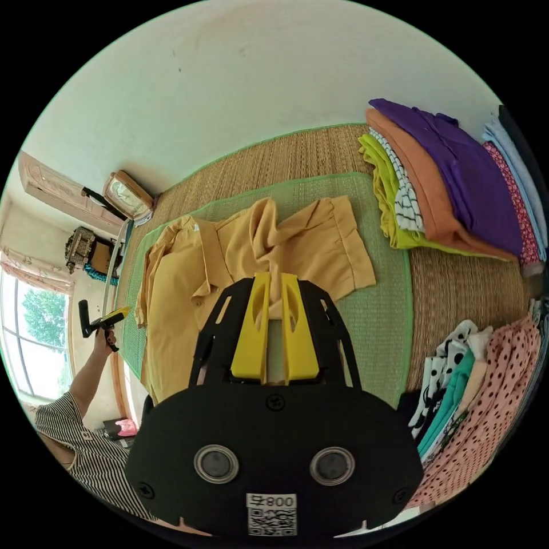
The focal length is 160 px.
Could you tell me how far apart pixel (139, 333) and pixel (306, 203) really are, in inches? ~28 inches.
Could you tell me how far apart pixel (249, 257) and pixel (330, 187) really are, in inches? ~8 inches.
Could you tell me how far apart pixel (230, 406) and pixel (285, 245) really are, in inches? ~10 inches.
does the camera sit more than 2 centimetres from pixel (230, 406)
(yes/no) Yes.
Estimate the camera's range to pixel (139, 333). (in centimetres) ~47 centimetres.
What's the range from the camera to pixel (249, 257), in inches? ~12 inches.
